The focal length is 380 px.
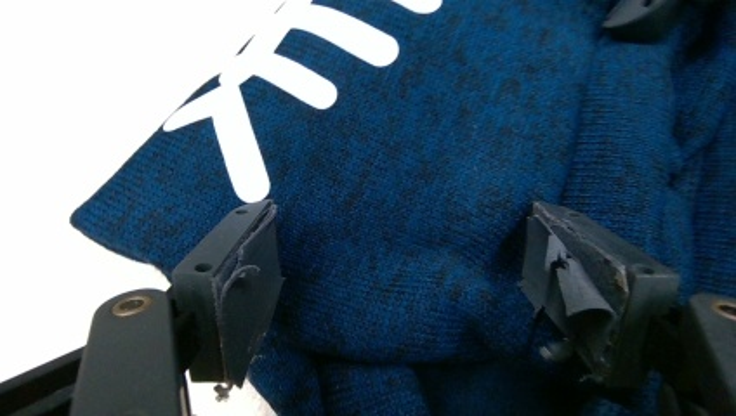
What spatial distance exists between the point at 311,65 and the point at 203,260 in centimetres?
9.8

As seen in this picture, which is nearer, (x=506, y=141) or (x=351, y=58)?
(x=506, y=141)

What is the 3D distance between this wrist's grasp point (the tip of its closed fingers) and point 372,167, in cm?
2.3

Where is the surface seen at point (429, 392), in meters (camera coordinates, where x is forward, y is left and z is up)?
(0.097, -0.016, -0.048)

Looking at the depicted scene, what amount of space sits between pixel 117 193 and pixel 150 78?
0.092 meters

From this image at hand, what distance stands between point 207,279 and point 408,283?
0.165ft

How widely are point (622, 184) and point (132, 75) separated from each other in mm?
198

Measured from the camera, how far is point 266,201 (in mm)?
95

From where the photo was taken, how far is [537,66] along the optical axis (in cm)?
14.8

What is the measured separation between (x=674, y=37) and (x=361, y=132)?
5.06 inches

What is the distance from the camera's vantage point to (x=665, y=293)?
65mm

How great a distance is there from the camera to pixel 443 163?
0.390ft

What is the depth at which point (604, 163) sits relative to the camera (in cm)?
11.5

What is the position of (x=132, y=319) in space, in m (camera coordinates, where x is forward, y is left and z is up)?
(0.062, 0.039, -0.018)

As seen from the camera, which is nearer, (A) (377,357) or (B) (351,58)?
(A) (377,357)

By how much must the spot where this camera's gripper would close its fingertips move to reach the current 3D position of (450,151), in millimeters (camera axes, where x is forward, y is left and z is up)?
(8, -17, 26)

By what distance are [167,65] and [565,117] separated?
17.0 centimetres

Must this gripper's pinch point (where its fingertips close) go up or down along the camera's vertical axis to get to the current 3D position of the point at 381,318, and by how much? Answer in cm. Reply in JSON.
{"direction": "down", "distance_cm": 2.0}

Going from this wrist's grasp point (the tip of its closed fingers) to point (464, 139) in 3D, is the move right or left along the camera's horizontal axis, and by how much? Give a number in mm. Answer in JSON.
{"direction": "right", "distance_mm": 22}

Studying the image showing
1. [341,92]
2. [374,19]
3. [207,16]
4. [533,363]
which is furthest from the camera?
[207,16]

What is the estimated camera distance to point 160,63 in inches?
6.79

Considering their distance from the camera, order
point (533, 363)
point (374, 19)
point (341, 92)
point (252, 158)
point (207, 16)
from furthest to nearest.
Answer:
point (207, 16) > point (374, 19) > point (341, 92) > point (252, 158) > point (533, 363)

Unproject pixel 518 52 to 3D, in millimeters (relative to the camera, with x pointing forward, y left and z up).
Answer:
(153, -61, 64)

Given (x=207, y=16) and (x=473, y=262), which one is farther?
(x=207, y=16)

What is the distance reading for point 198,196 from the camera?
0.106 metres

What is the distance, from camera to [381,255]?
103 millimetres

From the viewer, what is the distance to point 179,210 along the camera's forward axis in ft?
0.337
